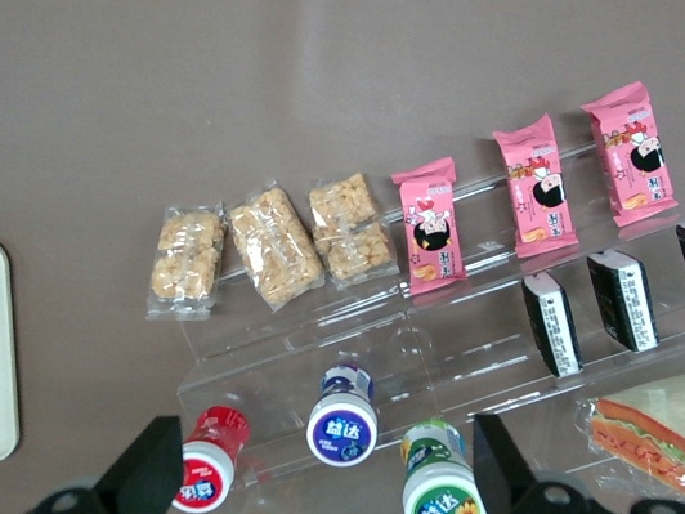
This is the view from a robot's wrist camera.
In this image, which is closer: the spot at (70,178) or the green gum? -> green gum
